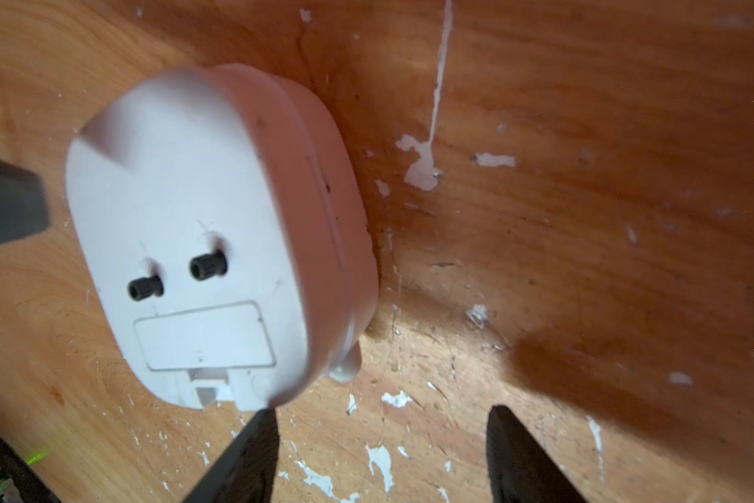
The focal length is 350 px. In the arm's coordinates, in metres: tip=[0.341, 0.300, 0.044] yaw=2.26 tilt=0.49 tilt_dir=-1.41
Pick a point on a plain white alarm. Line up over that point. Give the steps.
Plain white alarm: at (218, 215)
Going straight down, the gripper lands at: (422, 369)
Gap right in the image ≈ -0.043 m
Gap up in the image ≈ 0.053 m
Image right, in the arm's axes = (cos(yaw), sin(yaw)) = (cos(2.26), sin(2.26)) = (-0.636, 0.772)
Image up, in the arm's axes = (-sin(yaw), cos(yaw)) = (-0.772, -0.636)
Move = gap right · image right + gap up · image up = -0.043 · (-0.636, 0.772) + 0.053 · (-0.772, -0.636) = (-0.014, -0.067) m
Target = tip + move = (0.341, 0.300) + (-0.014, -0.067) = (0.327, 0.233) m
Distance to move = √((-0.014)² + (-0.067)²) = 0.068 m
Lined up already (within 0.02 m)? 0.068 ≥ 0.02, so no
